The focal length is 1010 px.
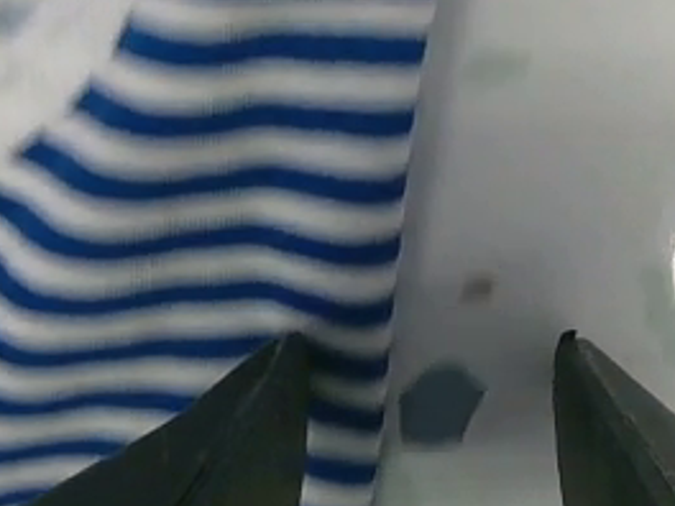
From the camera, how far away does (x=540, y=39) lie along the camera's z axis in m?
0.134

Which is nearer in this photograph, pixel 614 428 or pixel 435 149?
pixel 614 428

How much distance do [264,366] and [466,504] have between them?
49 millimetres

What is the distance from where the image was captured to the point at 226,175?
14.4 cm

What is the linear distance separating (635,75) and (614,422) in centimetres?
5.3

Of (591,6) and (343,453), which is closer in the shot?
(591,6)

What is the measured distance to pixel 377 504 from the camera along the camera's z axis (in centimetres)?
16.3

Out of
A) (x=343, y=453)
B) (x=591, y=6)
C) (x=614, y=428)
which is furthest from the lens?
(x=343, y=453)

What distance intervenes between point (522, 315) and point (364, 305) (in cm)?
2.4

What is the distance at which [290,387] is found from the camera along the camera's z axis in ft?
0.438

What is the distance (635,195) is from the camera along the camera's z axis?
0.140 metres

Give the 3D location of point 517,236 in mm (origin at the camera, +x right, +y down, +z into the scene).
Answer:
(26, -2, 144)

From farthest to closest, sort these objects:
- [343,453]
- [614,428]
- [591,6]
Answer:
[343,453], [591,6], [614,428]

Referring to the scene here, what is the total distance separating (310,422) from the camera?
0.154m

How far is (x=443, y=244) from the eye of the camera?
14.6 cm

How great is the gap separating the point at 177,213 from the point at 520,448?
63mm

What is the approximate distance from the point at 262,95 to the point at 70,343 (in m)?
0.050

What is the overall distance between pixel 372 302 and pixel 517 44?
4.2 cm

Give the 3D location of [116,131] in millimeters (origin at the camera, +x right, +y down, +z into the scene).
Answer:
(-31, -17, 144)

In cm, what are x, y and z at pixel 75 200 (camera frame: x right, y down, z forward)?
(-3.7, -0.8, 14.9)

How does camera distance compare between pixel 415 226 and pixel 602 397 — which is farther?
pixel 415 226

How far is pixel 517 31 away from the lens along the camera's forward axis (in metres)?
0.135

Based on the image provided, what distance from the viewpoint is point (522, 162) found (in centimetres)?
14.0
